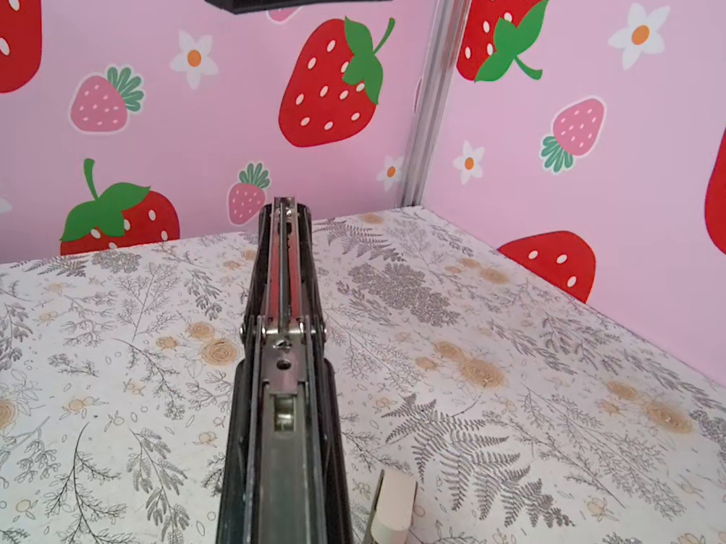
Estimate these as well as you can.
The distance from the camera to the spot at pixel (162, 200) comes out to 68.2 centimetres.
distance from the spot at pixel (162, 200) to the spot at pixel (666, 463) is roughly 64.8 centimetres
When the spot at pixel (27, 53) and the spot at pixel (527, 129) are compared by camera distance, the farther is the spot at pixel (527, 129).
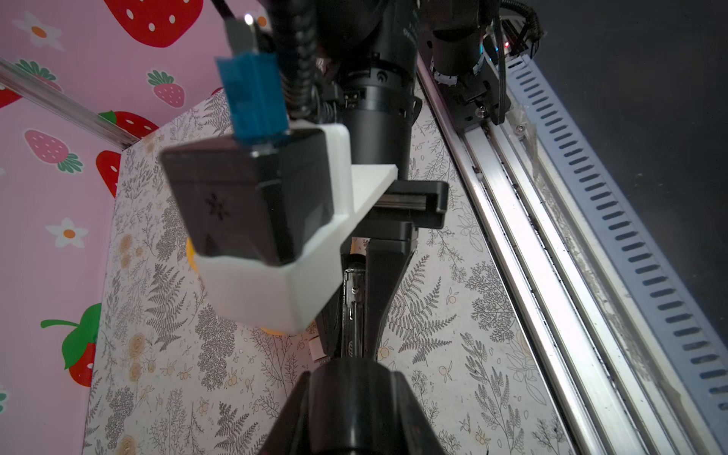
The distance from the camera to the spot at pixel (141, 20) comes out to 48.9 centimetres.
distance from the spot at pixel (537, 170) to the spot at pixel (493, 416) is roughly 25.7 centimetres
When the spot at pixel (63, 320) and the spot at pixel (493, 416) are compared by camera distance, the farther is the spot at pixel (63, 320).
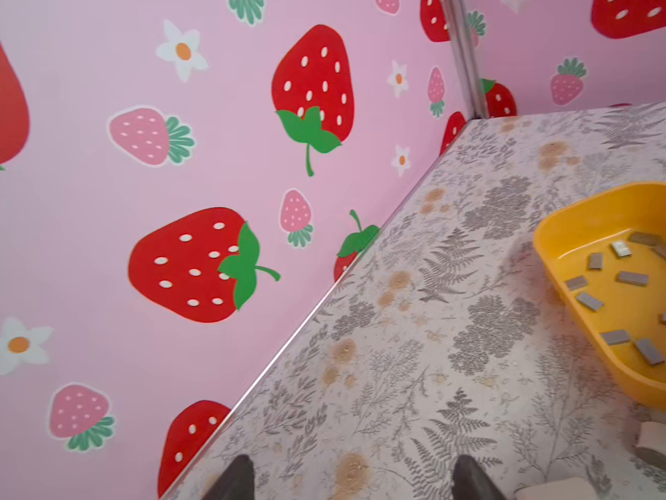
The distance from the camera to the spot at pixel (148, 328) comes out to 50.9 centimetres.
distance from the spot at pixel (137, 4) to the spot at pixel (148, 328) is roughly 38.6 centimetres
When the spot at pixel (156, 211) and the spot at pixel (507, 353) are compared by camera distance, the farther is the spot at pixel (156, 211).
